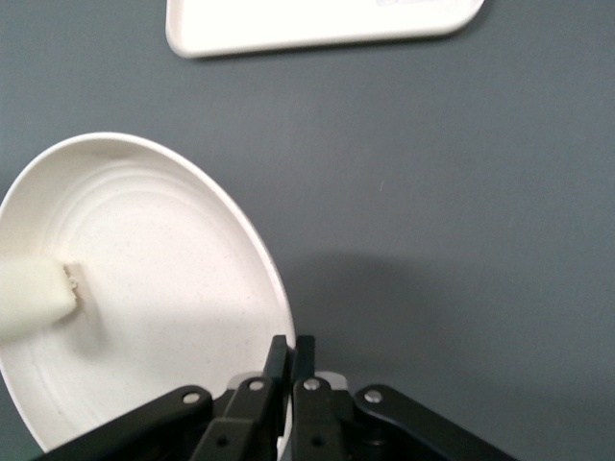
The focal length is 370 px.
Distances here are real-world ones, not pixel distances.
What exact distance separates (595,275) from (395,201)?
0.160m

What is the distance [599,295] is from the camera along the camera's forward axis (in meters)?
0.279

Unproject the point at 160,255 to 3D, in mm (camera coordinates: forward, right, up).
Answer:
(170, -68, -11)

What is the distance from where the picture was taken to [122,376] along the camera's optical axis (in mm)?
186

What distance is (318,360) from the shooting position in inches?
13.49

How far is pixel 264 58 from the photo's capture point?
35.7 cm

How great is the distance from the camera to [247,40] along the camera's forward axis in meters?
0.361

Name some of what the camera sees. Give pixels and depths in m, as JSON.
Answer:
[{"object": "bun", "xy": [34, 298], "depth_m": 0.176}, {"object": "plate", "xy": [164, 250], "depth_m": 0.169}]

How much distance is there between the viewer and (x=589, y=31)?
28.0cm

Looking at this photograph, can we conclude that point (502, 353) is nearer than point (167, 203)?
No

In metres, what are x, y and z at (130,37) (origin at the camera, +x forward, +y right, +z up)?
(0.404, -0.197, 0.213)

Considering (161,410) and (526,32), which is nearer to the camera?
(161,410)

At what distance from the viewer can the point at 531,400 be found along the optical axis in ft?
0.960

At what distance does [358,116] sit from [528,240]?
174 millimetres

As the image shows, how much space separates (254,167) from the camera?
1.183ft

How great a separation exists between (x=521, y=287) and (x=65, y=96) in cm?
51.6

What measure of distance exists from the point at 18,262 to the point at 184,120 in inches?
9.65

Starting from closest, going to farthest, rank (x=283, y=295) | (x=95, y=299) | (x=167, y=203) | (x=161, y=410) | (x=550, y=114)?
(x=161, y=410) → (x=283, y=295) → (x=167, y=203) → (x=95, y=299) → (x=550, y=114)
